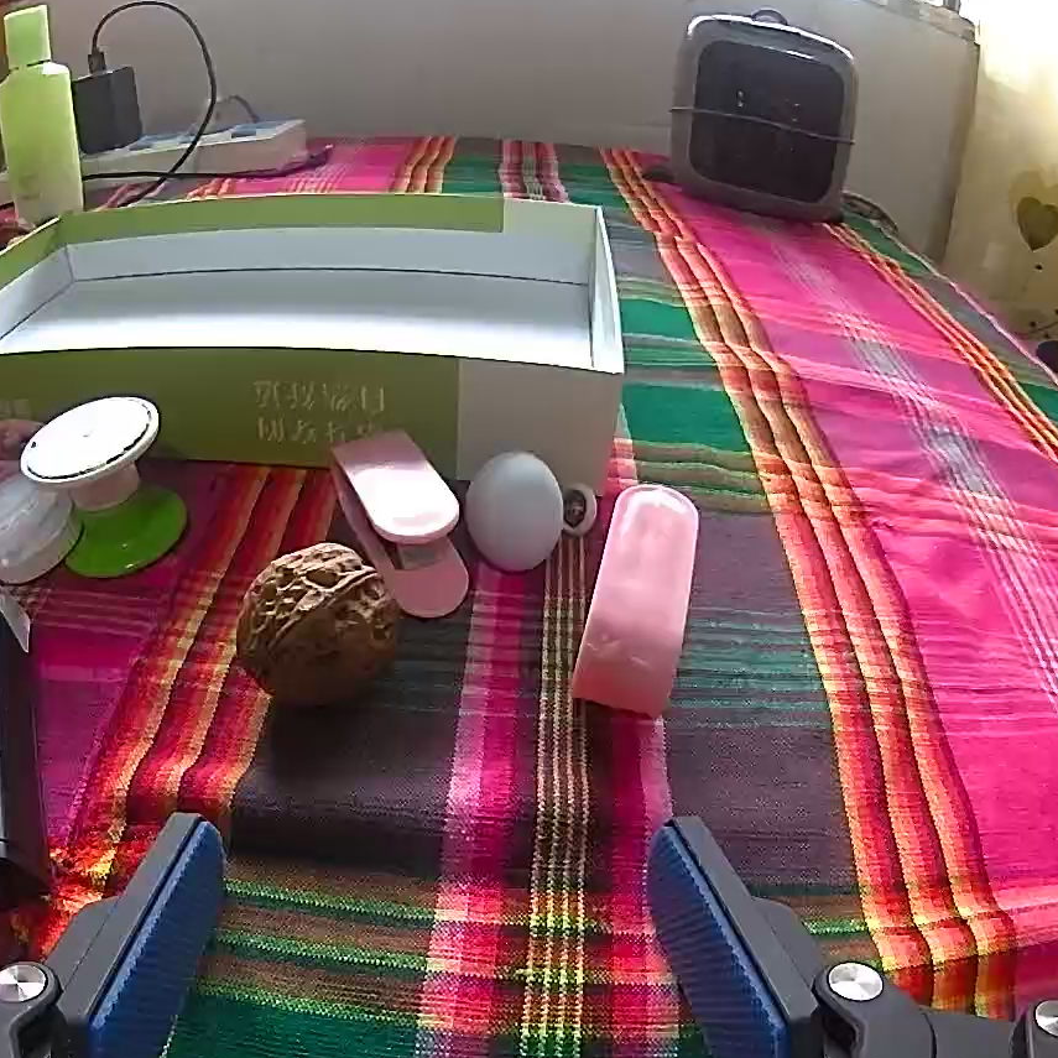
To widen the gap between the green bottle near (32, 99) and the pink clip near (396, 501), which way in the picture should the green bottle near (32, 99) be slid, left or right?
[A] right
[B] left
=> B
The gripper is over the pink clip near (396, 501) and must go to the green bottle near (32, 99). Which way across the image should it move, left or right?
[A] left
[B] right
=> A
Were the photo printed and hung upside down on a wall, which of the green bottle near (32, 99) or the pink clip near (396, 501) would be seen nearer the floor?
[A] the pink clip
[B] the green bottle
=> B
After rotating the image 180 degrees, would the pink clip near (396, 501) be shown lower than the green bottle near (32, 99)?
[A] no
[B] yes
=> A
